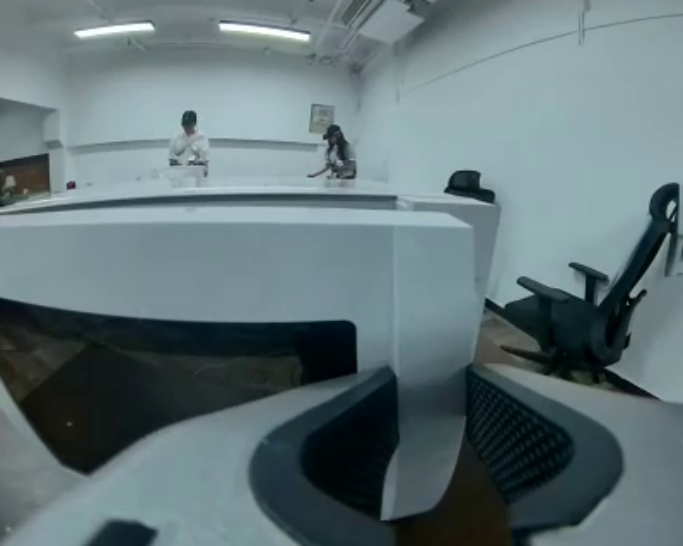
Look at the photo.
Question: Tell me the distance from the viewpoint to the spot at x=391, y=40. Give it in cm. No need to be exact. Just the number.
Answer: 257

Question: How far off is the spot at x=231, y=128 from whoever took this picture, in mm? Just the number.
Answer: 4127

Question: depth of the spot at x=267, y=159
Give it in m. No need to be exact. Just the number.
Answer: 4.53

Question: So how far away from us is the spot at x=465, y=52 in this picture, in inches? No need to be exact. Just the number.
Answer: 68

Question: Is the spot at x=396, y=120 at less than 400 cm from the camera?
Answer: yes

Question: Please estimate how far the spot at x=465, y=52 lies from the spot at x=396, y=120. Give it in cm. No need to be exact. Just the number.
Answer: 141

